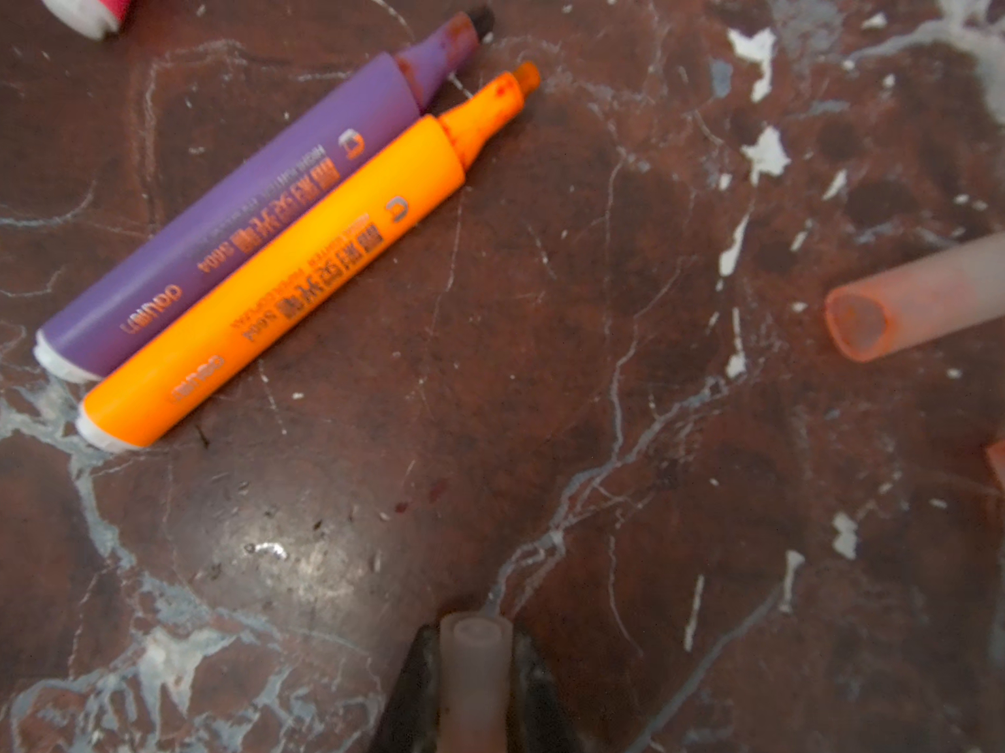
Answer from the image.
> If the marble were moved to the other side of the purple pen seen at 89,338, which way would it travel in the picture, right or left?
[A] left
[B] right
[A] left
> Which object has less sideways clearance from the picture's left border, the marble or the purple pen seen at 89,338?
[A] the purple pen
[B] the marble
[A] the purple pen
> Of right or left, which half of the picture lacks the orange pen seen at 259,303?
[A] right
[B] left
[A] right
